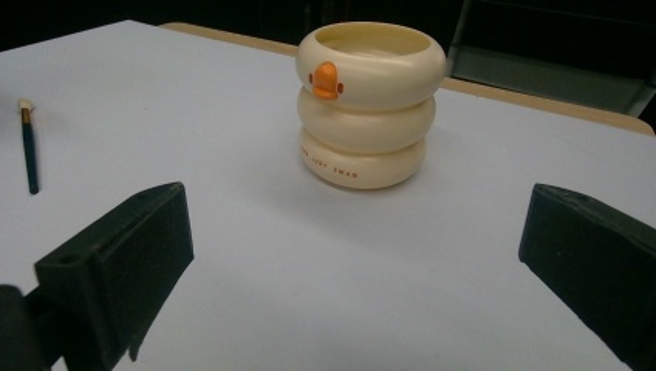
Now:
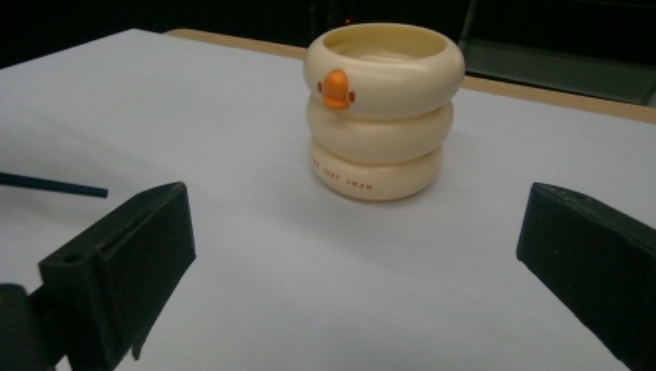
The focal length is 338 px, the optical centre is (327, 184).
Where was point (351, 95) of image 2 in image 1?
[340, 86]
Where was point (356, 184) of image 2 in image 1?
[342, 173]
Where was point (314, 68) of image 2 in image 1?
[306, 61]
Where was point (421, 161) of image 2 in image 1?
[405, 153]
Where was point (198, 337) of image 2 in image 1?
[188, 309]
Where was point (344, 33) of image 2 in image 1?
[335, 29]
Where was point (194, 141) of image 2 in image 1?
[187, 129]
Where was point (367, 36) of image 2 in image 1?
[357, 33]
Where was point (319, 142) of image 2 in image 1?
[309, 132]
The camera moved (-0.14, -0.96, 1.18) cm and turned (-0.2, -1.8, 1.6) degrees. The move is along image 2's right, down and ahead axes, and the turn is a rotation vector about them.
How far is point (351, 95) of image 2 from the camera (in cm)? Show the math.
Match in image 1: (340, 86)
Lens distortion: small
With the camera's turn undone = (340, 86) rotated by (0.2, 1.8, -1.6) degrees = (348, 84)
Shift in y = 84 - 95 = -11 px
Pixels from centre = 84 - 184 = -100 px
Depth = (focal length * move down - pixels from centre * move ahead) / shift = (338 * (-0.96) - (-100) * 1.18) / (-11) = (-324.48 - (-118)) / (-11) = -206.48 / (-11) = 18.8 cm
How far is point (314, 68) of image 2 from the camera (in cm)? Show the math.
Match in image 1: (306, 61)
Lens distortion: small
With the camera's turn undone = (306, 61) rotated by (0.2, 1.8, -1.6) degrees = (313, 60)
Shift in y = 60 - 68 = -8 px, too small to triangulate
Depth by eye ~ 20.2 cm
